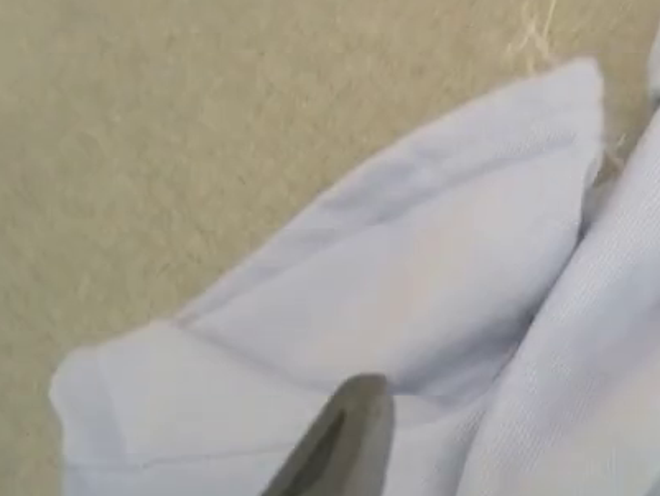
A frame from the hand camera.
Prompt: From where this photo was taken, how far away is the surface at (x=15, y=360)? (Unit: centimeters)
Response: 26 cm or so.

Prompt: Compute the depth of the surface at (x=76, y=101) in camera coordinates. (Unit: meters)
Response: It's roughly 0.28 m from the lens.

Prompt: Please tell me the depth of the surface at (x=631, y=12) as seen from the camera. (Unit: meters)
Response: The surface at (x=631, y=12) sits about 0.22 m away.

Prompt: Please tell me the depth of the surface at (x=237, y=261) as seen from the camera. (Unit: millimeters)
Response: 235 mm, roughly.

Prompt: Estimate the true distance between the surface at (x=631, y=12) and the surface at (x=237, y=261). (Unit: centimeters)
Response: I'd say 13 cm.

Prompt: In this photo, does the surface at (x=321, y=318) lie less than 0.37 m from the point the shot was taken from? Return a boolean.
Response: true

